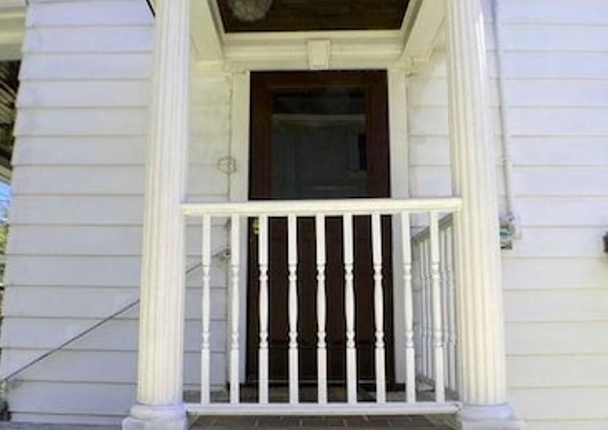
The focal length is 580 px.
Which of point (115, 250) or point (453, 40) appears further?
point (115, 250)

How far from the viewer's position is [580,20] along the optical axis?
413 cm

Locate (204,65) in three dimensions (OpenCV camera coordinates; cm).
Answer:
(-69, -103, 397)

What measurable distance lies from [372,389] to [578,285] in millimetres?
1507

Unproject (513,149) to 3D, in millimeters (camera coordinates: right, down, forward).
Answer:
(1400, -440, 3947)

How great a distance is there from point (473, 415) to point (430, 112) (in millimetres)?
2194

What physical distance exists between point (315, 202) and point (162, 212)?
0.68 metres

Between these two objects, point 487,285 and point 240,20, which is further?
point 240,20

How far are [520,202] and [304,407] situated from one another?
7.16 feet

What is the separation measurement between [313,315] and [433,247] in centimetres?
141

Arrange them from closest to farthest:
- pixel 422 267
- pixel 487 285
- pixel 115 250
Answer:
pixel 487 285, pixel 422 267, pixel 115 250

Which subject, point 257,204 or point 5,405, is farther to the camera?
point 5,405

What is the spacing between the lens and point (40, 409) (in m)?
3.66

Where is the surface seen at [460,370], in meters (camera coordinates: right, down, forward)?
(0.67, 0.67, 2.51)

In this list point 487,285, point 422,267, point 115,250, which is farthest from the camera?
point 115,250

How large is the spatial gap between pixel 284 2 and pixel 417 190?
1463 millimetres

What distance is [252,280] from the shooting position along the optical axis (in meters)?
3.87

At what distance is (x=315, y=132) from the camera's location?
409 cm

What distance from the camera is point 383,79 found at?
13.2ft

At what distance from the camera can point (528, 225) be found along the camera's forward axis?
3.86m

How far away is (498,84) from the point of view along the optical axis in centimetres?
401

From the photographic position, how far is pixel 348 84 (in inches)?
159

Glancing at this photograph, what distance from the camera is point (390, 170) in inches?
155
